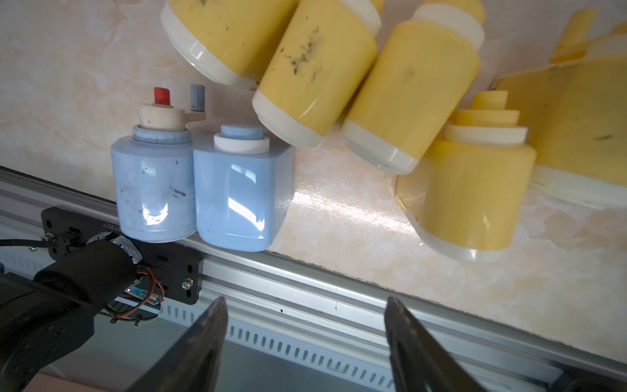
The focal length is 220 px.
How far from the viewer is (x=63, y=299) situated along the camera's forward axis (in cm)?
18.5

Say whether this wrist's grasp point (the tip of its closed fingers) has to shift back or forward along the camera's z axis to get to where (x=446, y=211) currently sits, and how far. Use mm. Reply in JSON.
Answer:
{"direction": "forward", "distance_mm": 26}

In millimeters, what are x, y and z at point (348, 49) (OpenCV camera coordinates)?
(19, -59, 99)

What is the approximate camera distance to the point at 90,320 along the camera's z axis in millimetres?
197

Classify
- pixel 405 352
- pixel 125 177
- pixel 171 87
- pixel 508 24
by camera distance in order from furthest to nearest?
1. pixel 171 87
2. pixel 508 24
3. pixel 125 177
4. pixel 405 352

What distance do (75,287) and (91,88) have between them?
0.18 meters

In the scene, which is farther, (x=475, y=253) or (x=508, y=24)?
(x=508, y=24)

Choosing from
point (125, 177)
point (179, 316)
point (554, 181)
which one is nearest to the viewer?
point (554, 181)

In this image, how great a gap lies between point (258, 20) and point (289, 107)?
4.2 cm

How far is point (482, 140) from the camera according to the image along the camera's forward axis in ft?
0.35

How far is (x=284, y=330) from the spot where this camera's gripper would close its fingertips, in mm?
204

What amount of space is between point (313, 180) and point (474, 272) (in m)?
0.18

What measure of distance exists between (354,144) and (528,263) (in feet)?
0.71

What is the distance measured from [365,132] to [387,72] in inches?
1.08

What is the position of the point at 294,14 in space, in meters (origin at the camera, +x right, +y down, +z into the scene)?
(-0.006, -0.086, 0.116)

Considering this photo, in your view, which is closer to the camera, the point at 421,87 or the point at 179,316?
the point at 421,87

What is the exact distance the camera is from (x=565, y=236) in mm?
191

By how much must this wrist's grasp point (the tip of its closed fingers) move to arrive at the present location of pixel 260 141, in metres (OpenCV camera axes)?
(-0.029, -0.078, 0.041)

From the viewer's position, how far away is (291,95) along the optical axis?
107mm

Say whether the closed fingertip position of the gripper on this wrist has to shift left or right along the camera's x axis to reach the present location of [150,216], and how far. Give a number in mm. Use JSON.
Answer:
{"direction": "left", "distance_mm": 98}

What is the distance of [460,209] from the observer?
0.12 metres

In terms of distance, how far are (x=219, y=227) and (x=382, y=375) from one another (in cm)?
27.0

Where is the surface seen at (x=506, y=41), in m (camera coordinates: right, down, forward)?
(0.145, -0.099, 0.158)

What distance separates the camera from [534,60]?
0.521 ft

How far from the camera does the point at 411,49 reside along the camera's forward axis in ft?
0.32

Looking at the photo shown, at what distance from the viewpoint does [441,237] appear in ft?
0.41
